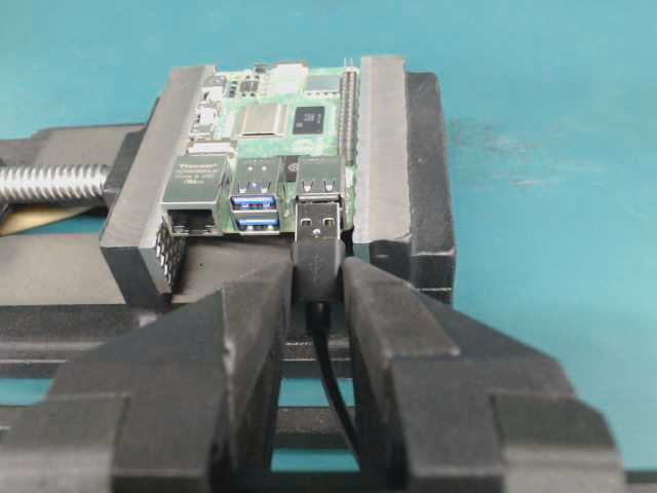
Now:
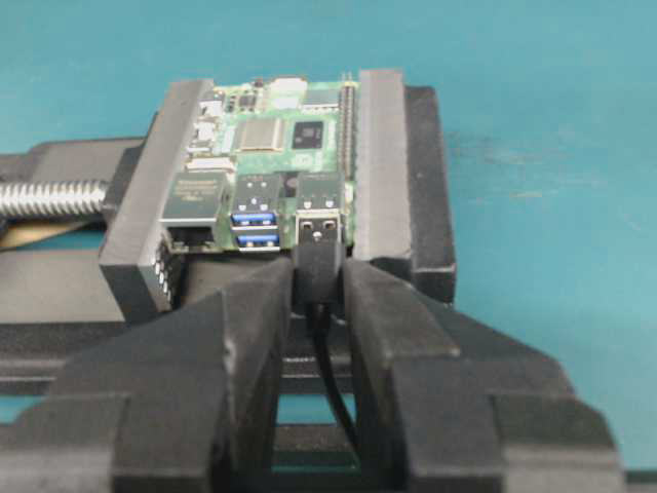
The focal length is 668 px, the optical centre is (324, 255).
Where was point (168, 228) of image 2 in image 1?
[169, 211]
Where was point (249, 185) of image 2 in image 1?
[250, 169]
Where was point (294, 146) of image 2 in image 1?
[294, 131]
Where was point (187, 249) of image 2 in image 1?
[187, 232]
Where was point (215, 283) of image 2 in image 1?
[215, 269]
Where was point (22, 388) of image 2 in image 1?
[23, 371]
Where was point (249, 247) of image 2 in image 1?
[250, 230]
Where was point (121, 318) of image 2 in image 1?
[122, 301]
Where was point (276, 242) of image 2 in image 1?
[276, 226]
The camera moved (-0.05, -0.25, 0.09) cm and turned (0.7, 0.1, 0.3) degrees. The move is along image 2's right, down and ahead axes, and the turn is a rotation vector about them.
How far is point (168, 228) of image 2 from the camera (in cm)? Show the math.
Match in image 1: (169, 211)
Lens distortion: small
With the camera's turn undone = (169, 211) rotated by (-0.7, -0.1, -0.3) degrees = (168, 220)
Disparity in y = 220 - 228 = -8 px, too small to triangulate
Depth by eye ≈ 19.1 cm
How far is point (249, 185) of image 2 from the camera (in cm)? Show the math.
Match in image 1: (250, 169)
Lens distortion: small
With the camera's turn undone = (250, 169) rotated by (-0.7, -0.1, -0.3) degrees = (249, 178)
Disparity in y = 178 - 185 = -7 px, too small to triangulate
Depth by eye ≈ 19.1 cm
